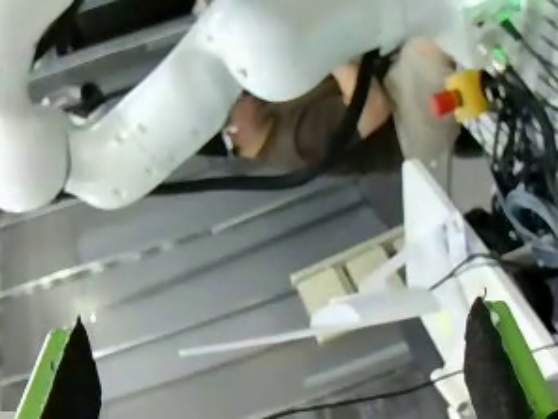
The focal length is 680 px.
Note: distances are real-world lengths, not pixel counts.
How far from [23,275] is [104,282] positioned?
1.576ft

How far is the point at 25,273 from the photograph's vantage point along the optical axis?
12.185 feet

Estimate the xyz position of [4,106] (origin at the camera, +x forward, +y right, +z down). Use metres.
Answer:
(0.768, -0.327, -0.119)

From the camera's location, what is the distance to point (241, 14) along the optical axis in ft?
2.53

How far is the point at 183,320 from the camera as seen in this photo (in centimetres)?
356.6

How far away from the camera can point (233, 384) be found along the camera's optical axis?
131.04 inches

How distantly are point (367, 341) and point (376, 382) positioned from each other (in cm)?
24.6

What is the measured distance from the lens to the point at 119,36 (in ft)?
17.54

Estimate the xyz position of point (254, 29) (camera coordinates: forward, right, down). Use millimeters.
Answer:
(760, -27, -204)

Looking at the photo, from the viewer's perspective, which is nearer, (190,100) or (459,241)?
(190,100)

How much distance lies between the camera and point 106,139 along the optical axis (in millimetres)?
830

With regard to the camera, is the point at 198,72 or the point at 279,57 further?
the point at 198,72

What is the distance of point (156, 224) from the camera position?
13.072 ft

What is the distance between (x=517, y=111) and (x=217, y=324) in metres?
2.81

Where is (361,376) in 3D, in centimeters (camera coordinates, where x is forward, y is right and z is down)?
(333.9, 41.1, 83.3)

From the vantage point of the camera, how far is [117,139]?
0.83 metres

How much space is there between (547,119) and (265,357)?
274.8cm

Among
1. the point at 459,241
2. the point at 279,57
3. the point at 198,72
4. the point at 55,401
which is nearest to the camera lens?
the point at 55,401

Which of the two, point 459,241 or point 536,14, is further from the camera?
point 459,241

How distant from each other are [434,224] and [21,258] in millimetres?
3181

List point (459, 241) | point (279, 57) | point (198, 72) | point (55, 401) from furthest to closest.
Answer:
1. point (459, 241)
2. point (198, 72)
3. point (279, 57)
4. point (55, 401)

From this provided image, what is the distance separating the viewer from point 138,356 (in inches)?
134.50

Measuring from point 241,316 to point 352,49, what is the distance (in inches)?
113.57
